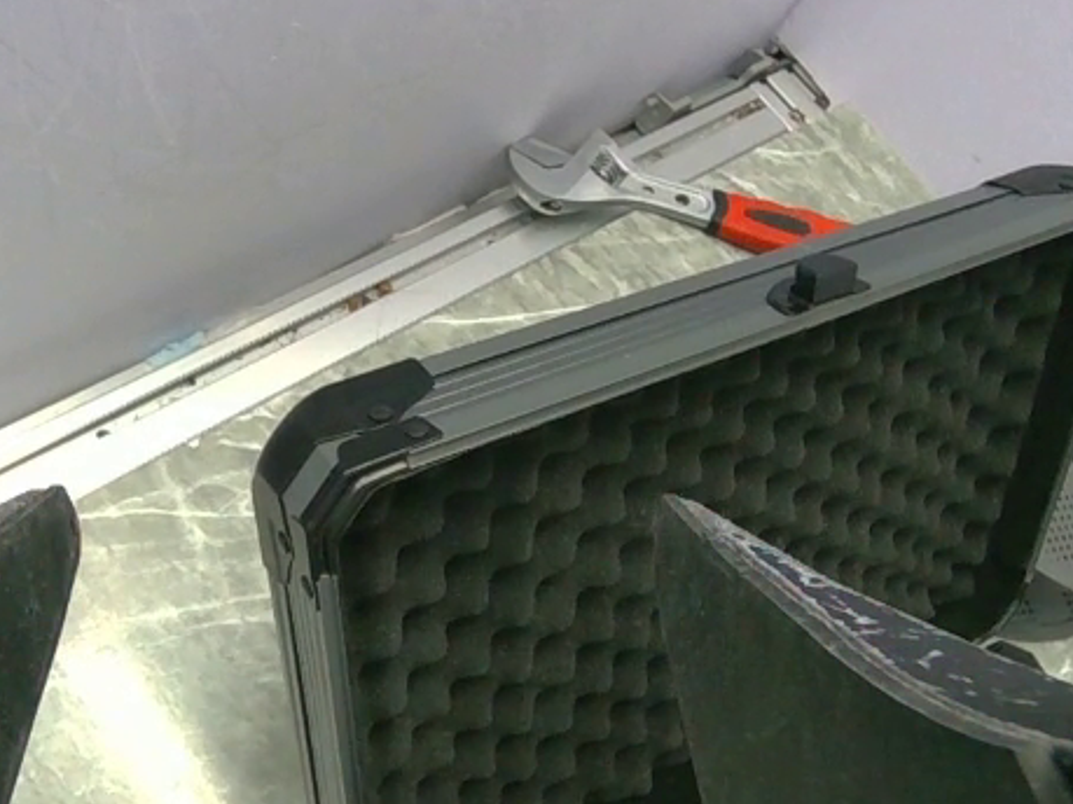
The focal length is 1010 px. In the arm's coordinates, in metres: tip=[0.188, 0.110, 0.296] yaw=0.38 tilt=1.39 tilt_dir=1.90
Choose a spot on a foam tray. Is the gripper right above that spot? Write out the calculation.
Foam tray: at (861, 417)
Where the gripper would land: (187, 778)
Offset right in the picture ≈ 0.214 m
Offset up in the picture ≈ 0.113 m
Picture right, in the arm's axes = (cos(yaw), sin(yaw)) = (cos(0.38), sin(0.38)) = (0.929, 0.371)
Picture up, in the arm's axes = (-sin(yaw), cos(yaw)) = (-0.371, 0.929)
Move = offset right × picture right + offset up × picture up = 0.214 × (0.929, 0.371) + 0.113 × (-0.371, 0.929) = (0.157, 0.184) m
Target = tip + move = (0.188, 0.110) + (0.157, 0.184) = (0.345, 0.294) m
Length of the move = √(0.157² + 0.184²) = 0.242 m
Lined up (within 0.02 m)? 0.242 ≥ 0.02, so no
